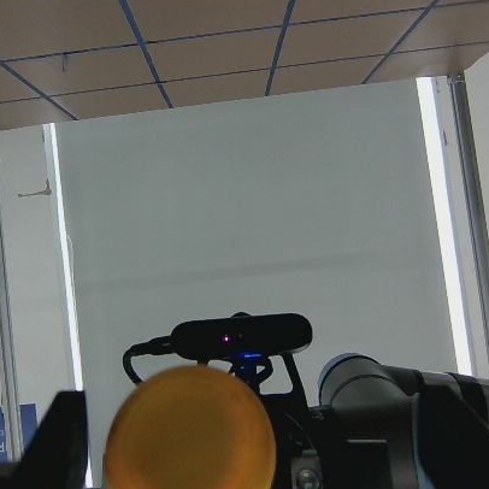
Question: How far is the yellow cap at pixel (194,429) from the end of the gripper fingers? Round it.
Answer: about 4 cm

